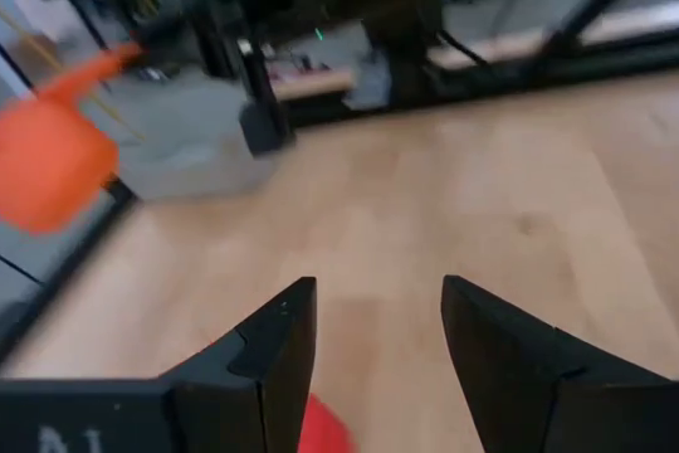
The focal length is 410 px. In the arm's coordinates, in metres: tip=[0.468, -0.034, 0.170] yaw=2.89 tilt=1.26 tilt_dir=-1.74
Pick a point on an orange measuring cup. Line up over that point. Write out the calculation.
Orange measuring cup: at (34, 167)
Going straight down, the gripper lands: below the image
Gap right in the image ≈ -0.194 m
Gap up in the image ≈ 0.133 m
Image right, in the arm's axes = (cos(yaw), sin(yaw)) = (cos(2.89), sin(2.89)) = (-0.969, 0.249)
Image up, in the arm's axes = (-sin(yaw), cos(yaw)) = (-0.249, -0.969)
Move = gap right * image right + gap up * image up = -0.194 * (-0.969, 0.249) + 0.133 * (-0.249, -0.969) = (0.155, -0.177) m
New position = tip + move = (0.468, -0.034) + (0.155, -0.177) = (0.623, -0.211) m
Length of the move = sqrt(0.155^2 + (-0.177)^2) = 0.235 m
Lined up before the move (within 0.02 m)? 0.235 >= 0.02, so no
